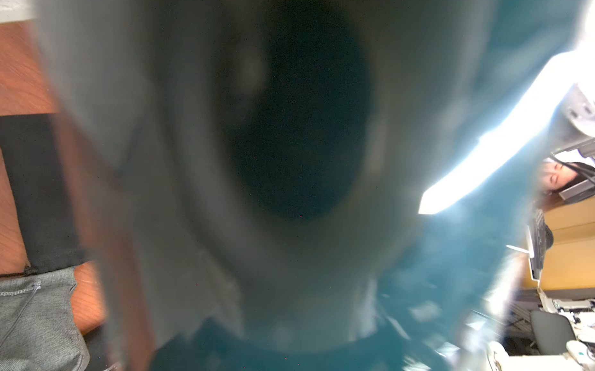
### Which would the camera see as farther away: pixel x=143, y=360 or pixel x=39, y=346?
Checking pixel x=143, y=360 against pixel x=39, y=346, the farther from the camera turns out to be pixel x=39, y=346.

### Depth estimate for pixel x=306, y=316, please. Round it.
The z-distance from the camera to pixel x=306, y=316 is 4 inches.

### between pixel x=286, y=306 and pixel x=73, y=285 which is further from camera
Depth comparison of pixel x=286, y=306 and pixel x=73, y=285: the farther is pixel x=73, y=285.

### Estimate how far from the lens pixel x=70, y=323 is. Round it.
The distance from the camera to pixel x=70, y=323 is 9 inches.

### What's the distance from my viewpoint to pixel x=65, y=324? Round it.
The distance from the camera to pixel x=65, y=324 is 9 inches.

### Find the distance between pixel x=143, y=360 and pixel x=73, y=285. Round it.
A straight line from pixel x=143, y=360 to pixel x=73, y=285 would be 13 inches long.

